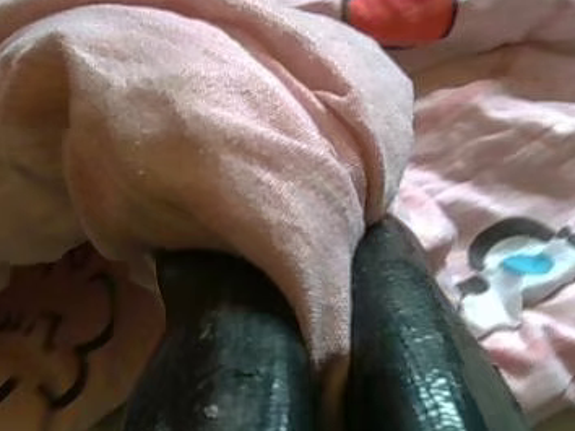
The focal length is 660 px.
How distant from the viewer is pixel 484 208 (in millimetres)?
348

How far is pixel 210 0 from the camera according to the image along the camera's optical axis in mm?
91

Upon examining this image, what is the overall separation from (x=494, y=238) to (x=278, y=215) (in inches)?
11.71

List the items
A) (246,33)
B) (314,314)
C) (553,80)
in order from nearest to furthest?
1. (314,314)
2. (246,33)
3. (553,80)

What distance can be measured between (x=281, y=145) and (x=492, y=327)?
243mm

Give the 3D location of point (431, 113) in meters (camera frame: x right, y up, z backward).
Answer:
(0.080, 0.057, -0.365)

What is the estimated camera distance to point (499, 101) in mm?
368

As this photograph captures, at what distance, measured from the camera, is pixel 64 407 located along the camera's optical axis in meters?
0.268

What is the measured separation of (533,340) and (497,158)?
0.110m

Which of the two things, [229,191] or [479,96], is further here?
[479,96]

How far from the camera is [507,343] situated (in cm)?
28.2

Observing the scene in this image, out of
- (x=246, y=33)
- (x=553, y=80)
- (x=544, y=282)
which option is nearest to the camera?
(x=246, y=33)

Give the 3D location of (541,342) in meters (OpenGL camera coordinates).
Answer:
(0.111, -0.056, -0.289)

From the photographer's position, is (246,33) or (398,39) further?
(398,39)

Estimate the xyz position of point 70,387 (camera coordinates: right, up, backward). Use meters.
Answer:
(-0.092, -0.072, -0.272)

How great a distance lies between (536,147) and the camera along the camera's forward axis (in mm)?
357

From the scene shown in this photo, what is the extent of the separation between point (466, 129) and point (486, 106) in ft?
0.060

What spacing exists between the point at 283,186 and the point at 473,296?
0.837ft

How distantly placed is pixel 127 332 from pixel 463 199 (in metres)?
0.186

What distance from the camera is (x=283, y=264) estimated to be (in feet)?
0.200

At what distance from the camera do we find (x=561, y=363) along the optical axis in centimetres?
28.9

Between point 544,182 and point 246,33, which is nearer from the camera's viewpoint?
point 246,33

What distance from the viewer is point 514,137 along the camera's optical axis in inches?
14.13
